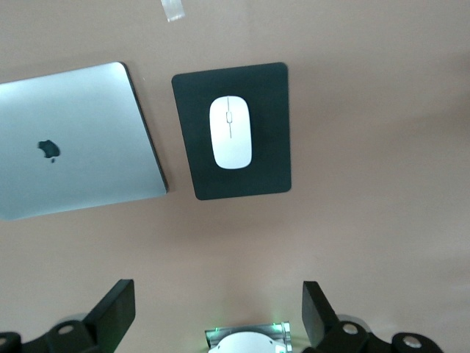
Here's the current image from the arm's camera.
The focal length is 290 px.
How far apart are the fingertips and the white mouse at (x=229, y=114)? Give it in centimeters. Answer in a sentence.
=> From the fingertips, the distance to the white mouse at (x=229, y=114) comes to 28.9 centimeters.
